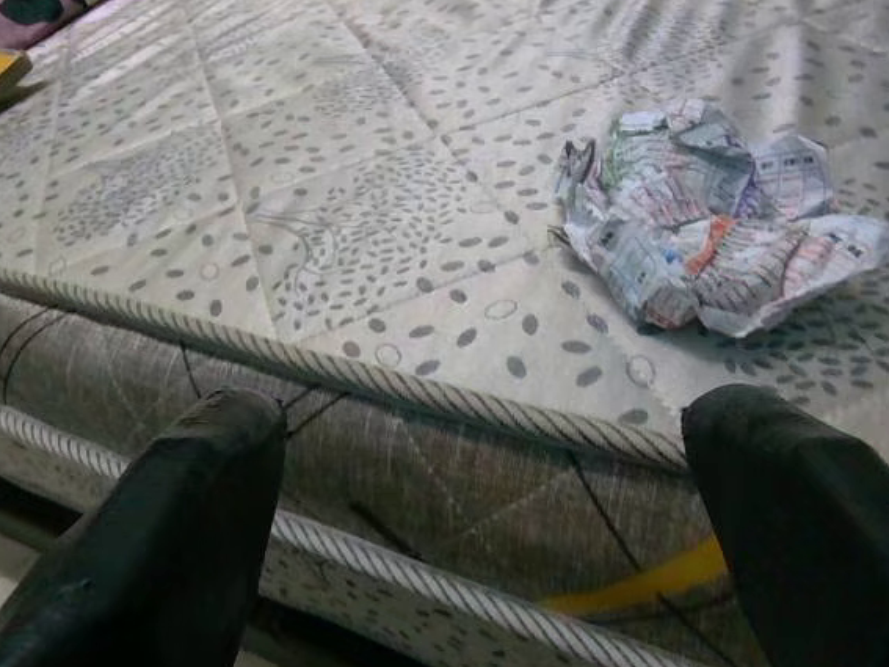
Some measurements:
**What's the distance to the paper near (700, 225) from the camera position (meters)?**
I'd say 0.186 m.

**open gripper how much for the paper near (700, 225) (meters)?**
It measures about 0.076 m.

